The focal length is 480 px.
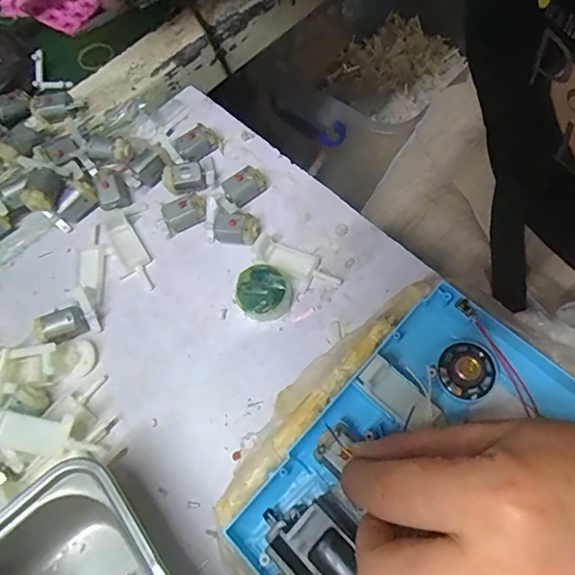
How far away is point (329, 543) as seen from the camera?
195 mm

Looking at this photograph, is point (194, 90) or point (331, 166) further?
point (331, 166)

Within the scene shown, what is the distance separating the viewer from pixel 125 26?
42.9 centimetres

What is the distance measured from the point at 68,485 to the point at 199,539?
7.3 centimetres

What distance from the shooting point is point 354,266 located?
31.2 centimetres

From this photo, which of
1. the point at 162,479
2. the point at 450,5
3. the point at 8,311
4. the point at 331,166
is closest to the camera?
the point at 162,479

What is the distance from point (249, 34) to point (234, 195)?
0.18 m

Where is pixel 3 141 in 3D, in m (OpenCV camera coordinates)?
(-0.195, -0.102, 0.347)

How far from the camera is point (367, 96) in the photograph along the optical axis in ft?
3.12

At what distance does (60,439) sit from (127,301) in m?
0.09

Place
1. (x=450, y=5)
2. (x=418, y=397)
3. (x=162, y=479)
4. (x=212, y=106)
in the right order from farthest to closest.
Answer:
(x=450, y=5) > (x=212, y=106) > (x=162, y=479) > (x=418, y=397)

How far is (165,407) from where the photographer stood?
0.30m

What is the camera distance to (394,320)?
254 mm

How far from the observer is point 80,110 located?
37.0 cm

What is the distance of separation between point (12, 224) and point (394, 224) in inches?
11.13

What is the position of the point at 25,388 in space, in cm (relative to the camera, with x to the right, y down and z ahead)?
(-14.9, 5.7, 29.5)

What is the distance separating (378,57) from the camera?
3.224ft

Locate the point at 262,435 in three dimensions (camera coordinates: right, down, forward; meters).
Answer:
(-0.012, 0.076, 0.256)

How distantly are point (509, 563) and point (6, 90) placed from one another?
44.8 centimetres

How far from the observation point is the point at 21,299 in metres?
0.34

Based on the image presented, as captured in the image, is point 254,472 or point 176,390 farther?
point 176,390

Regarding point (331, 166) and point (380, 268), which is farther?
point (331, 166)

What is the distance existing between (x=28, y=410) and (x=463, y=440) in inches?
9.40
